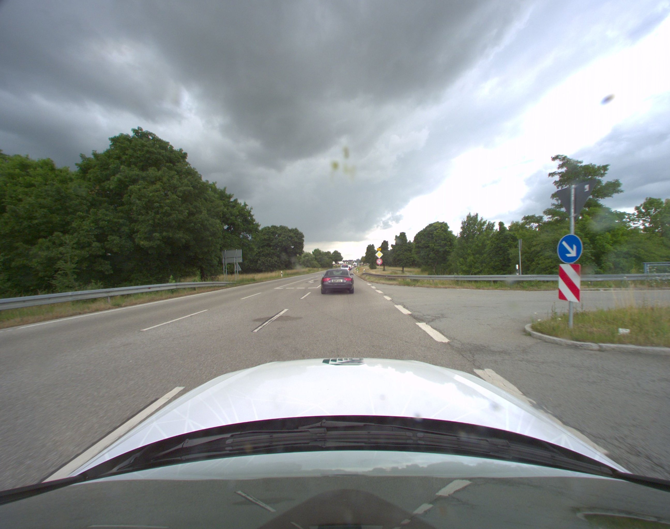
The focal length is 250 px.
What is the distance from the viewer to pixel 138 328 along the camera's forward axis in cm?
632

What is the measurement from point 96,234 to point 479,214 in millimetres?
40768

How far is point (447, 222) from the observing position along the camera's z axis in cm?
4482

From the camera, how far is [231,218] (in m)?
30.2

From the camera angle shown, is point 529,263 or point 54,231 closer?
point 54,231

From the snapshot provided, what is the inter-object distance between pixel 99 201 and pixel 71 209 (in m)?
2.01

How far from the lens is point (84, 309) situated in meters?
8.88

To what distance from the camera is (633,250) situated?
1509cm

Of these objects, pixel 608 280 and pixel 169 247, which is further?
pixel 169 247

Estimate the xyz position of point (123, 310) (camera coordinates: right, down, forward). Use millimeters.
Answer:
(-8065, 1735, 9370)

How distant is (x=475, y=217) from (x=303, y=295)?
3281 centimetres

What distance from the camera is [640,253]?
606 inches

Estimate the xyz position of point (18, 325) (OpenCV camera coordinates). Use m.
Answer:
(-8.79, 1.69, 6.87)

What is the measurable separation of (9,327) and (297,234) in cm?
4635

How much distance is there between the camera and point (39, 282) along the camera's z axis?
1793cm

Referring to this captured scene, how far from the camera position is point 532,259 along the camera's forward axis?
2146 centimetres

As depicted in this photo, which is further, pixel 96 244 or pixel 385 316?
pixel 96 244

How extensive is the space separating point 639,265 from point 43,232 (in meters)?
35.5

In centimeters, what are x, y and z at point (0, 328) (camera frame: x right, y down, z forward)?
(-891, 171, 659)

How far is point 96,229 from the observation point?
15.0m

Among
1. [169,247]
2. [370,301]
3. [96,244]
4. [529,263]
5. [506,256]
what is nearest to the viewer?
[370,301]

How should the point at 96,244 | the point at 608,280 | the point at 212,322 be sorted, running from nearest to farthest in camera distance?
1. the point at 212,322
2. the point at 608,280
3. the point at 96,244

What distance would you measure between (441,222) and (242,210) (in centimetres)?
3320
